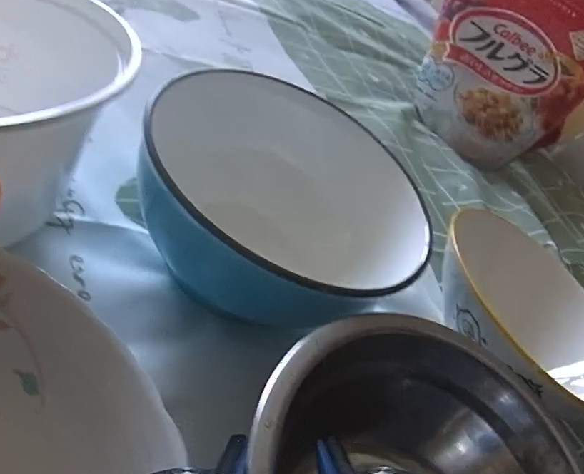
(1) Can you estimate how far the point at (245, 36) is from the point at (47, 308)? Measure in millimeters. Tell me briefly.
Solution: The point at (47, 308) and the point at (245, 36) are 420 mm apart.
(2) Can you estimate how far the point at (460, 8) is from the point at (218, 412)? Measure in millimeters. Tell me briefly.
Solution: The point at (218, 412) and the point at (460, 8) are 569 mm apart.
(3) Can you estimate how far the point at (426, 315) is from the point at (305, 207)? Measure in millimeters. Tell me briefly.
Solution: The point at (305, 207) and the point at (426, 315) are 102 mm apart.
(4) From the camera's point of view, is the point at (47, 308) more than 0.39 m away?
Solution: No
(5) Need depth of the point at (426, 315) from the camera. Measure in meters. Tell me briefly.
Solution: Measured from the camera, the point at (426, 315) is 0.308 m away.
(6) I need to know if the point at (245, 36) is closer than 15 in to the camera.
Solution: No
